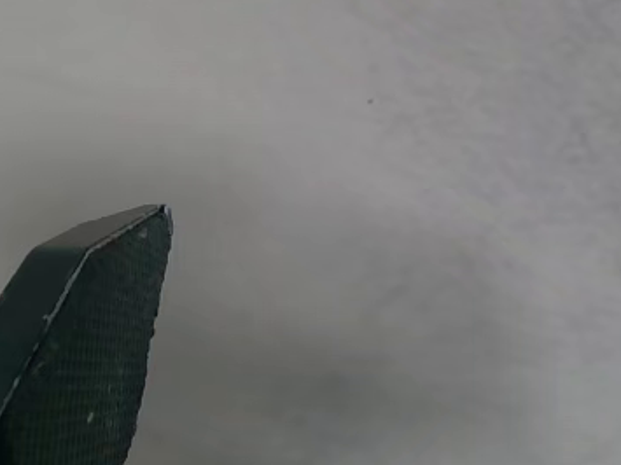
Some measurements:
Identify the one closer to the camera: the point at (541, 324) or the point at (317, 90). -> the point at (541, 324)
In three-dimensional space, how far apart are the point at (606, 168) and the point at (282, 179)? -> ~0.083 metres
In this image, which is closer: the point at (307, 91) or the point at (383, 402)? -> the point at (383, 402)
